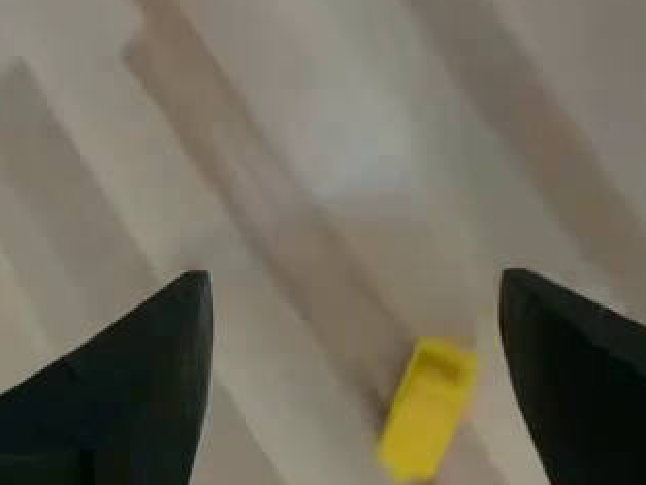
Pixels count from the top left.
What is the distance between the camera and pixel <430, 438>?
18.7 cm

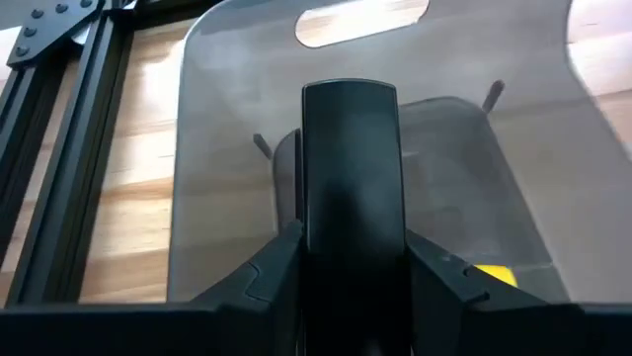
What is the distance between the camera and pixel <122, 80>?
23.0 cm

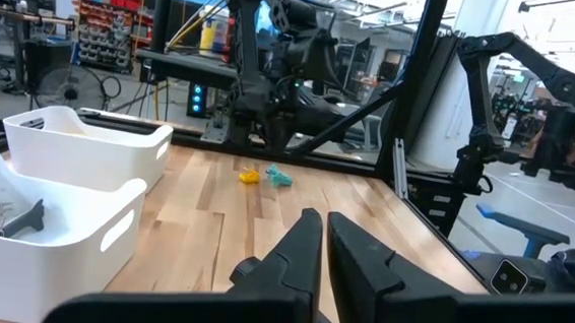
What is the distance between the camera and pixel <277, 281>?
6.2 cm

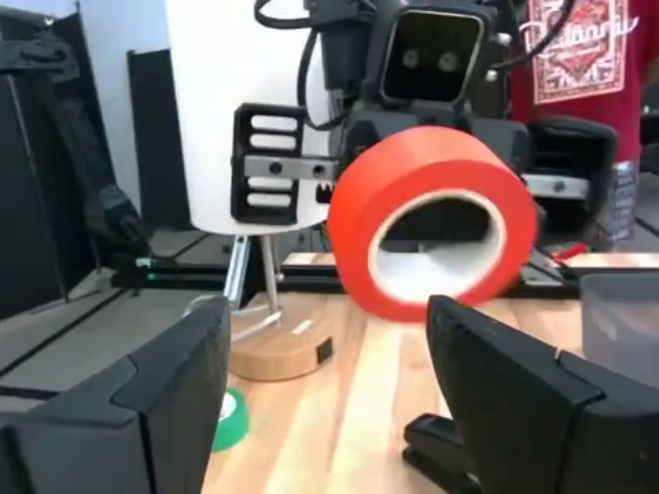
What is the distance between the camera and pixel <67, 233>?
330.9 cm

